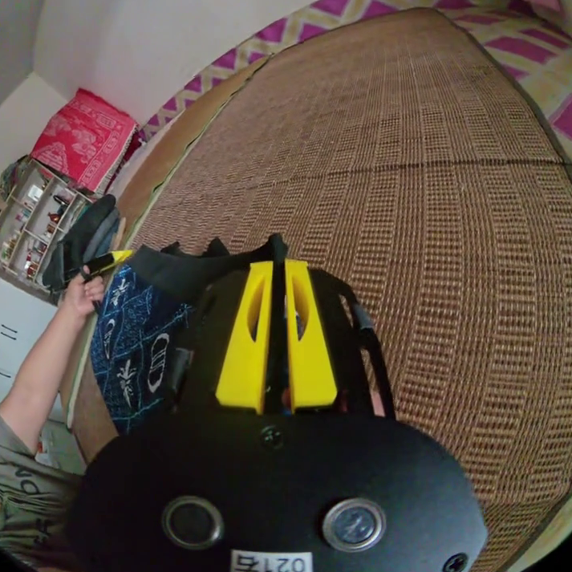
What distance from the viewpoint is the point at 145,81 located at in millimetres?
1380

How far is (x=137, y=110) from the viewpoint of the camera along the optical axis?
178.6 centimetres

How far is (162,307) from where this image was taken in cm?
38.9

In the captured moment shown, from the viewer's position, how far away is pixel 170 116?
5.802 feet

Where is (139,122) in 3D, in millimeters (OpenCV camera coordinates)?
(-1803, -1957, 1975)

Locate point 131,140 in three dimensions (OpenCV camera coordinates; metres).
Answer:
(-1.959, -1.774, 2.082)

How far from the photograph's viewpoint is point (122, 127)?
191.8 cm

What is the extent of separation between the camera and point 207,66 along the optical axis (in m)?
1.150

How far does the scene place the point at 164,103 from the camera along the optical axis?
1.645 metres

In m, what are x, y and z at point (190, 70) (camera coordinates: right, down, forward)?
(-0.792, -1.752, 1.235)

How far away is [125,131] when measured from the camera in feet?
6.434

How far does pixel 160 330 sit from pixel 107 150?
2977 millimetres

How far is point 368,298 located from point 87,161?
3.226m

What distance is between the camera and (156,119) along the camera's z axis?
187.2 cm
